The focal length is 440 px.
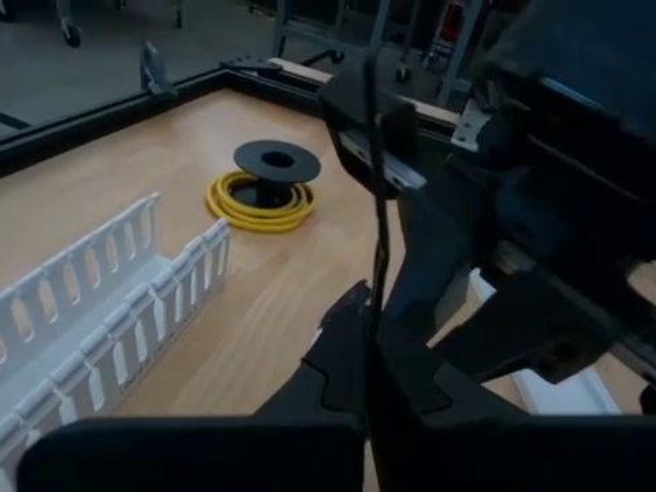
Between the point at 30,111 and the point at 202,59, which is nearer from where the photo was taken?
the point at 30,111

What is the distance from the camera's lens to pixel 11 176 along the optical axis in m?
0.322

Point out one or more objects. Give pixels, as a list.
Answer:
- ziptie [376, 295]

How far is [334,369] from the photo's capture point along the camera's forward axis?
72mm

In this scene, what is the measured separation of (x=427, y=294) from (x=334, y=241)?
201 millimetres

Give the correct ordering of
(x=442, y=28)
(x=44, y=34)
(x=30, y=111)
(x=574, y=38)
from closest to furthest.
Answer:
(x=574, y=38)
(x=30, y=111)
(x=44, y=34)
(x=442, y=28)

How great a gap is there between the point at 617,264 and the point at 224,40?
3.778 m

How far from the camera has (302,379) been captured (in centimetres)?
6.9

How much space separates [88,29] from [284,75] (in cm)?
326.7

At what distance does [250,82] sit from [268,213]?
0.925 feet

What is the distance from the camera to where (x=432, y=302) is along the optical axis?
135 millimetres

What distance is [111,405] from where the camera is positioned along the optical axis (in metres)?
0.190

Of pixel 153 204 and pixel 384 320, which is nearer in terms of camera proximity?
pixel 384 320

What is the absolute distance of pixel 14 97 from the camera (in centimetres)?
205.1

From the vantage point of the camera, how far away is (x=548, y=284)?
126 millimetres

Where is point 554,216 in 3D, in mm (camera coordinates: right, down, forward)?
(66, -9, 130)

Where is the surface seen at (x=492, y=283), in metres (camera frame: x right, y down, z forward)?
(0.058, 0.013, 0.157)

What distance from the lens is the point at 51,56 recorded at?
2550 millimetres
